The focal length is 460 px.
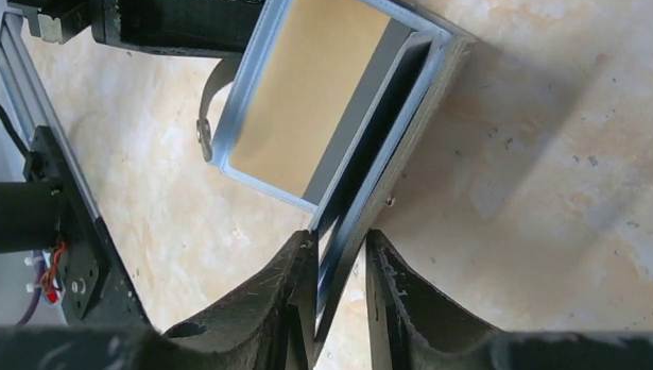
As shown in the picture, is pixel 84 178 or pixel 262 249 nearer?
pixel 262 249

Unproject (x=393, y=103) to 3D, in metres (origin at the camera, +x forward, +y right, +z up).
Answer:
(0.124, 0.018, 0.022)

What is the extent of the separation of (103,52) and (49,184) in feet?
0.442

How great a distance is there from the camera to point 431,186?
18.0 cm

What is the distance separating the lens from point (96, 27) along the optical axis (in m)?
0.175

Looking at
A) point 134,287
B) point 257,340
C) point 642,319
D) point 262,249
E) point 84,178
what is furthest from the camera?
point 84,178

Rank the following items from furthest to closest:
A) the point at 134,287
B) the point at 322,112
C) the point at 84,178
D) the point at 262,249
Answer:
the point at 84,178, the point at 134,287, the point at 262,249, the point at 322,112

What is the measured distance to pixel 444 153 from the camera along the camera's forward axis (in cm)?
17.6

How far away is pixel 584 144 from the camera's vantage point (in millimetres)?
141

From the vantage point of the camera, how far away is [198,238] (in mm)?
298

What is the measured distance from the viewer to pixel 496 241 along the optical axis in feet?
0.533

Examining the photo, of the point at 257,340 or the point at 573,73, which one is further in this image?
the point at 573,73

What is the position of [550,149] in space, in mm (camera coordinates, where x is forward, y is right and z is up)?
(149, 75, 12)

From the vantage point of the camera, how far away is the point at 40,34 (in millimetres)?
153

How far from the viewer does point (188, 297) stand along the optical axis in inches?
12.09

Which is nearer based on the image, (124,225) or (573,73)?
(573,73)

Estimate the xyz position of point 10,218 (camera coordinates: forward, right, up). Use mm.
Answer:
(396, -264, -28)

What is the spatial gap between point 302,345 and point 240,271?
0.163 m

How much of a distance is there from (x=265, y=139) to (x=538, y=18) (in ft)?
0.347

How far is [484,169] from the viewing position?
0.165 metres

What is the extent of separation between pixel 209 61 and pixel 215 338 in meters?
0.245

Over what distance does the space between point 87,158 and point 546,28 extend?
0.397 meters

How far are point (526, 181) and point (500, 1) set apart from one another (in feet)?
0.212
